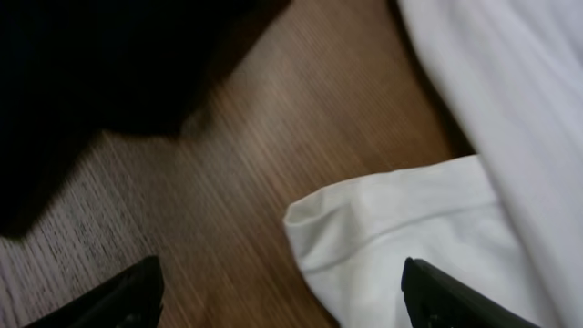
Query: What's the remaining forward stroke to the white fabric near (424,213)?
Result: Around 3.6 cm.
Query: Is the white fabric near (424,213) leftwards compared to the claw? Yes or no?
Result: No.
